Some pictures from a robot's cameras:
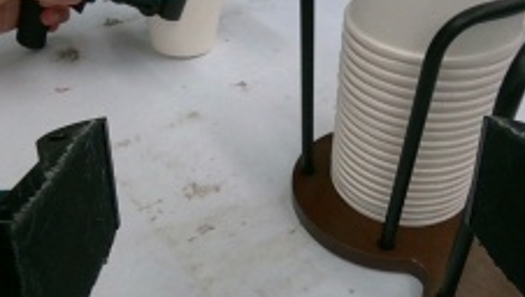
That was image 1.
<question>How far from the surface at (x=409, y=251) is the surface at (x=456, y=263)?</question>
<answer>4.0 centimeters</answer>
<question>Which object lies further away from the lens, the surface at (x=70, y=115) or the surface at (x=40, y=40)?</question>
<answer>the surface at (x=40, y=40)</answer>
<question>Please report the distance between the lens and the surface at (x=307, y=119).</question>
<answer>26.2 centimeters</answer>
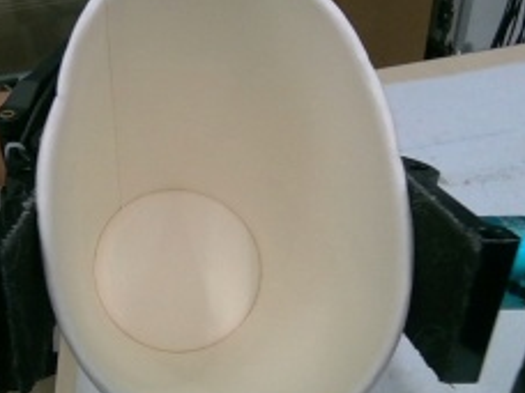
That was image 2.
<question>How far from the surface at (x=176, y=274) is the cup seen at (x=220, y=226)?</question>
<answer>2.1 centimeters</answer>
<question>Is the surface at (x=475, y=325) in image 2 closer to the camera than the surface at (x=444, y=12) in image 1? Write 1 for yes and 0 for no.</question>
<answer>1</answer>
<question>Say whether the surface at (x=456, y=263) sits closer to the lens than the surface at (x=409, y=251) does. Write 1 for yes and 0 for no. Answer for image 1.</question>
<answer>1</answer>
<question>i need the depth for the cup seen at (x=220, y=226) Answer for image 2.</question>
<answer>15.4 centimeters</answer>
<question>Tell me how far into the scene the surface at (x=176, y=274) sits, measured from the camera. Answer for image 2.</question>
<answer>14.3 centimeters</answer>
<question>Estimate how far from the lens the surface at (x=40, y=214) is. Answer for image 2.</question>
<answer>7.8 centimeters</answer>
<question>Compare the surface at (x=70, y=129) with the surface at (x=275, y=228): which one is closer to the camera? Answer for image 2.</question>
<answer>the surface at (x=70, y=129)</answer>
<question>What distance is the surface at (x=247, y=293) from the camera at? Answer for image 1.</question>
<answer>23.6 centimeters</answer>
